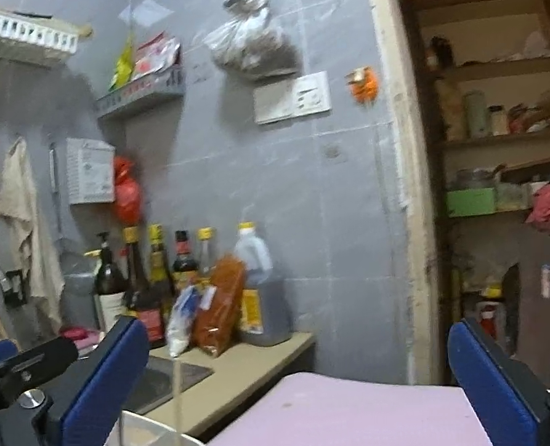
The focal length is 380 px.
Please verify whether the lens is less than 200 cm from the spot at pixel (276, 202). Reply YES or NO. YES
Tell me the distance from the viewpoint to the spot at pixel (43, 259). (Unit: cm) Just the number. 73.4
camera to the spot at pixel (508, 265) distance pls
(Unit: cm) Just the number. 166.8
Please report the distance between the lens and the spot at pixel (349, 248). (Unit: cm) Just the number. 75.3
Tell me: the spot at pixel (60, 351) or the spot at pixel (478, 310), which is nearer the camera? spot at pixel (60, 351)
